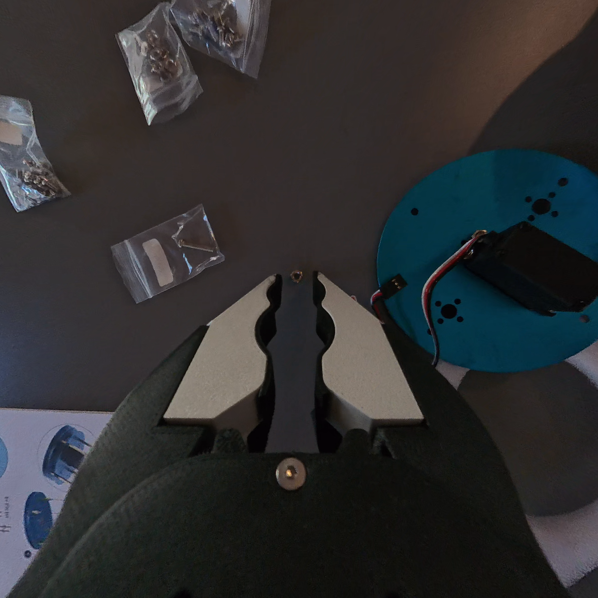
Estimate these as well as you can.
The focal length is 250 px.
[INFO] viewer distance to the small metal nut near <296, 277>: 6 inches
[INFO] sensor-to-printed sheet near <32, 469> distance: 7 inches
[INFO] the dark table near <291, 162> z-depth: 6 inches
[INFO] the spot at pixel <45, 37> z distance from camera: 6 inches
